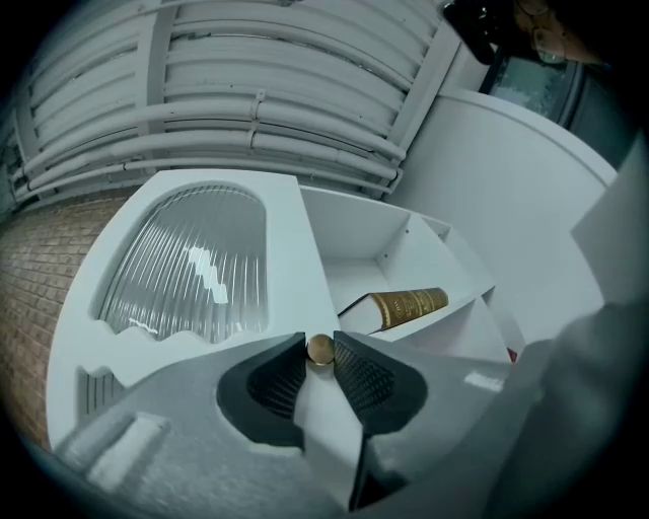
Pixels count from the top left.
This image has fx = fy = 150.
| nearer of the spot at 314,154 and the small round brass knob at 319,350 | The small round brass knob at 319,350 |
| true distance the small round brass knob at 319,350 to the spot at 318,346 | 0.3 centimeters |
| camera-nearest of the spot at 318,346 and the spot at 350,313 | The spot at 318,346 |
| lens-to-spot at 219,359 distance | 6.2 centimeters |
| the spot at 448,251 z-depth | 36.6 centimeters |
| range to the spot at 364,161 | 87.3 centimeters |
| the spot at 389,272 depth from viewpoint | 55.6 centimeters |
